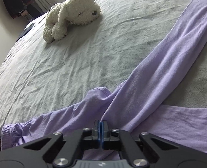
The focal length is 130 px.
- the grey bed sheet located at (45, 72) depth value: 36.7 centimeters.
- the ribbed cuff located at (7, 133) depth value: 20.1 centimeters.
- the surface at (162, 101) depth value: 15.9 centimeters.
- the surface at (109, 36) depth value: 31.7 centimeters.
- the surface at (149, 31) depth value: 26.1 centimeters.
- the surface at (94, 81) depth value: 24.4 centimeters.
